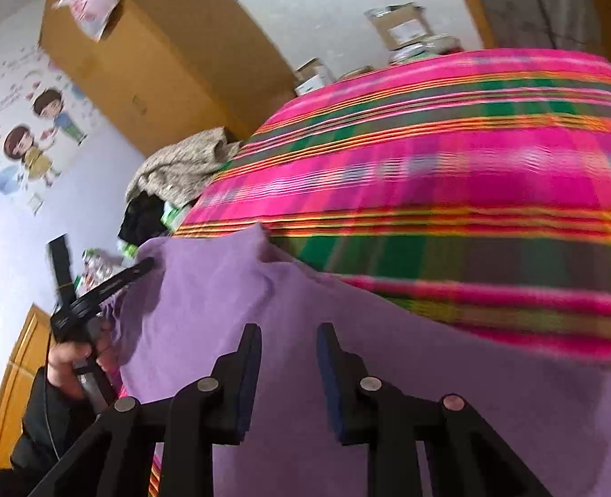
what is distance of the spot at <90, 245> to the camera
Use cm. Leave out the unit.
119.0
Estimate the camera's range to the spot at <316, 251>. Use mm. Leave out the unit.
234
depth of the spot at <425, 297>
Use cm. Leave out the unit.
15.6
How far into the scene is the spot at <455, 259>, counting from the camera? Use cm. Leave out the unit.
15.9
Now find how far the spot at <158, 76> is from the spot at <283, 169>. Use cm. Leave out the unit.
95.4
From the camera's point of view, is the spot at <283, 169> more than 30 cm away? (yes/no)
Yes
